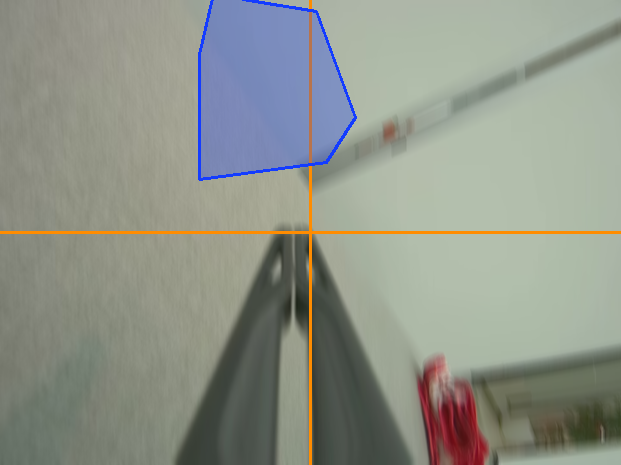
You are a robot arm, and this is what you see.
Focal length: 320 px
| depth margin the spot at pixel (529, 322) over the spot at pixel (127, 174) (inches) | 33 |
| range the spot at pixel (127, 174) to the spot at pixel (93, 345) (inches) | 4 |
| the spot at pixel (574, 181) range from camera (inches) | 29 |
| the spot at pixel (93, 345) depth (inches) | 6 |
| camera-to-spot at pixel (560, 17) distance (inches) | 22 |
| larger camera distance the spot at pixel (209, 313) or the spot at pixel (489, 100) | spot at pixel (489, 100) |
